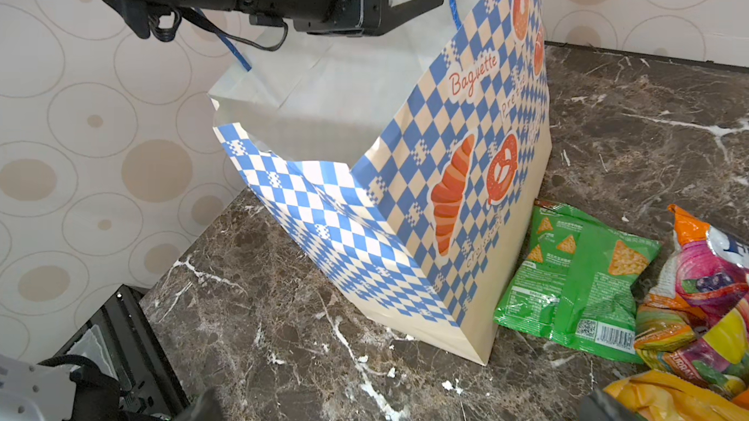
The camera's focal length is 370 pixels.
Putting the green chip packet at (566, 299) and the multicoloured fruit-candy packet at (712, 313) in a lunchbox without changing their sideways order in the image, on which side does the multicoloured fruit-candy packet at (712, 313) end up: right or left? right
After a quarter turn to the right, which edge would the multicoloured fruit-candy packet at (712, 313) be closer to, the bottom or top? bottom
